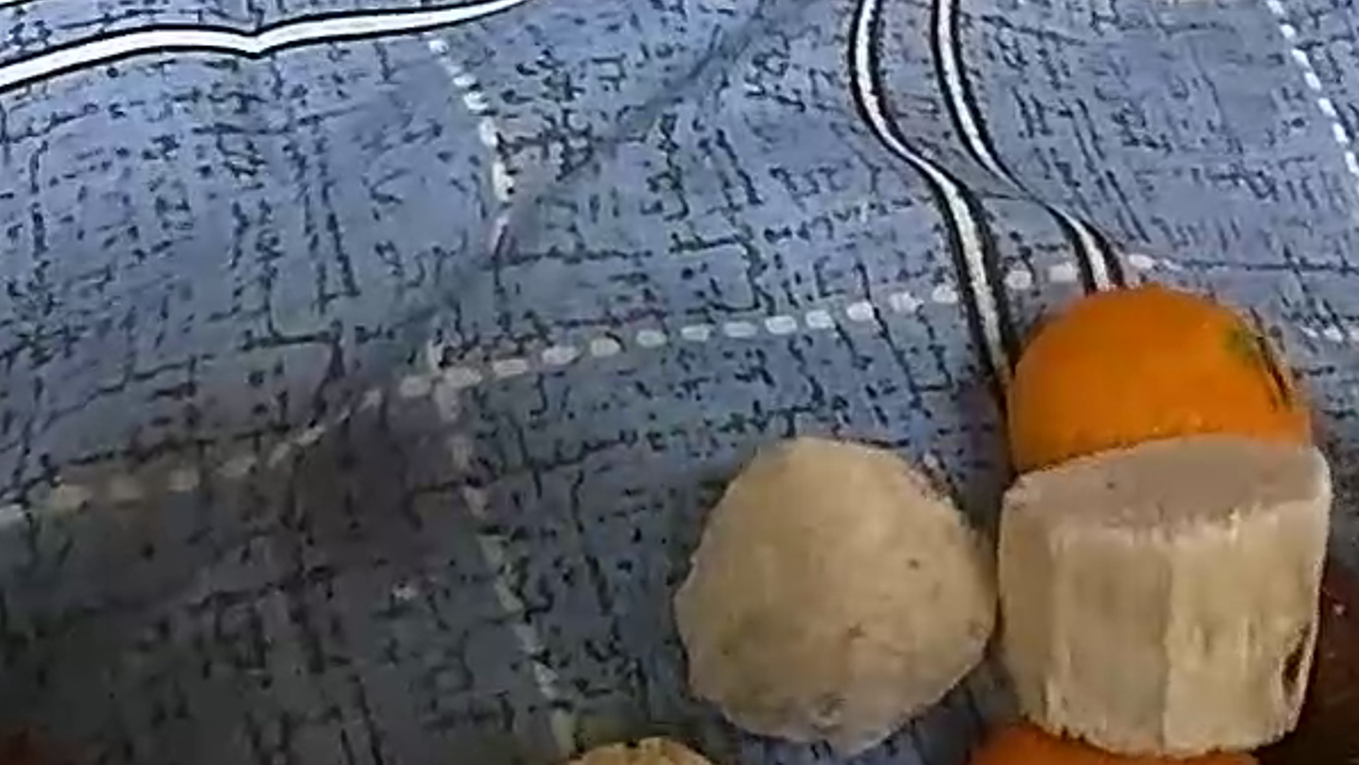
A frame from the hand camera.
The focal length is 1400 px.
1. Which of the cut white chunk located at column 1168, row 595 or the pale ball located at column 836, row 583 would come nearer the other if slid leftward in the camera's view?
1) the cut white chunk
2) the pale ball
1
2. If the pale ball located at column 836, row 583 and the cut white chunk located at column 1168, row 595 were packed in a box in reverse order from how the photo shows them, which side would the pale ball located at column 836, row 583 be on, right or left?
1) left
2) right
2
